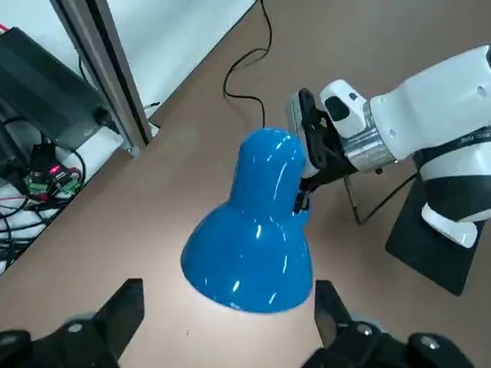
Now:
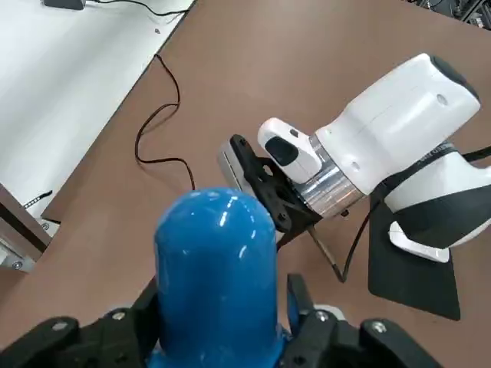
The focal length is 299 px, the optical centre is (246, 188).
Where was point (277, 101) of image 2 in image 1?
[359, 64]
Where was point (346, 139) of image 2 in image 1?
[392, 110]
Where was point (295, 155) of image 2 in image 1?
[346, 114]
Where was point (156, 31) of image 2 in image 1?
out of view
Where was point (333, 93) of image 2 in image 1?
[419, 67]
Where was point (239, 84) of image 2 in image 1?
[328, 41]
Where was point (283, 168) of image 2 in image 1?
[334, 123]
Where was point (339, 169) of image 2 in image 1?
[378, 134]
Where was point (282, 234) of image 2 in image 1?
[317, 170]
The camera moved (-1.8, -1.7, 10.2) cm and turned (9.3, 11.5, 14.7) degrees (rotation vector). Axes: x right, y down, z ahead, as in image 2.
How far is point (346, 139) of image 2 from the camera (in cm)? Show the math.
In image 1: (392, 110)
Lens distortion: small
Without the rotation = (392, 110) rotated by (-9.3, -11.5, -14.7) degrees = (305, 140)
Shift in x = 305 - 346 = -41 px
Pixels from centre = 305 - 246 = 59 px
Depth = (focal length · move right - pixels from centre · move ahead) / shift = (299 · (-1.8) - 59 · 10.2) / (-41) = (-538.2 - 601.8) / (-41) = -1140 / (-41) = 27.8 cm
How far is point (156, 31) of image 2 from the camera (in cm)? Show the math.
In image 1: out of view, so can't triangulate
Depth ≈ 73.0 cm
